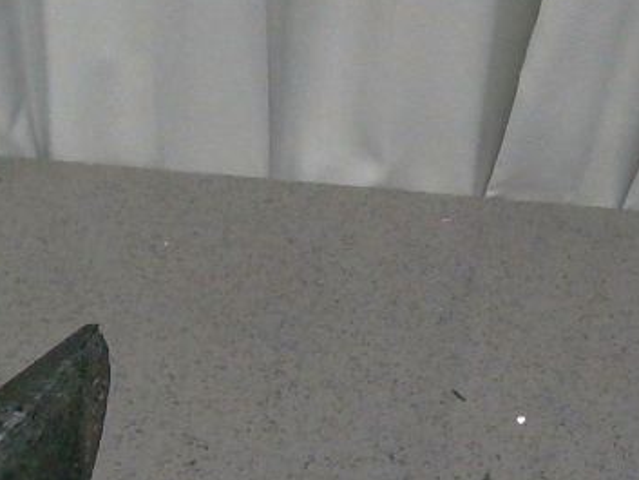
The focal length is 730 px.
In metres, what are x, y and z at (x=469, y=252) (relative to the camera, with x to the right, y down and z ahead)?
(0.122, 0.010, 0.586)

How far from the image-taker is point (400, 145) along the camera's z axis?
25.29 inches

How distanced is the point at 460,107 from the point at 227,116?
0.203 m

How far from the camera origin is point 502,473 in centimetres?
41.3

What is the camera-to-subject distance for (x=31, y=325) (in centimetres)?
49.8

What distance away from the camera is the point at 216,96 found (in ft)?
2.054

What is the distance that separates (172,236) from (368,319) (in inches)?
7.00

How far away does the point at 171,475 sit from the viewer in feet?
1.317

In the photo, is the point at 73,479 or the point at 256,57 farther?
the point at 256,57

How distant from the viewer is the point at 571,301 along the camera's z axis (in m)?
0.544

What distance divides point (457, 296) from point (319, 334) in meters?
0.113

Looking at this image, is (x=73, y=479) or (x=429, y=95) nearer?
(x=73, y=479)

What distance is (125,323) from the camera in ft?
1.647

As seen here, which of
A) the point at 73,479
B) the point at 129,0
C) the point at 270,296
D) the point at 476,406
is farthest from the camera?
the point at 129,0

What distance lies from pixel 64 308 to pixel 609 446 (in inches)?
14.53

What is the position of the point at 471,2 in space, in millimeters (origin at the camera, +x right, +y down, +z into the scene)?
(119, -186, 557)

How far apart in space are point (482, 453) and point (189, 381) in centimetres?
18.5

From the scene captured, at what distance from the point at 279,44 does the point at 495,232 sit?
0.242 m

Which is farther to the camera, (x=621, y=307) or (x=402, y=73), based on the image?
(x=402, y=73)

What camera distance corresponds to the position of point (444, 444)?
0.427 m

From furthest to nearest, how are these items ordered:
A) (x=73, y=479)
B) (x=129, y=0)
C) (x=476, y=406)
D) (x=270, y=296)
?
(x=129, y=0) → (x=270, y=296) → (x=476, y=406) → (x=73, y=479)

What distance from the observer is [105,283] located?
0.536 meters

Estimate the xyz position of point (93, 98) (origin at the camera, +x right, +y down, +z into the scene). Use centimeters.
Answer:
(-20.1, -12.6, 64.2)
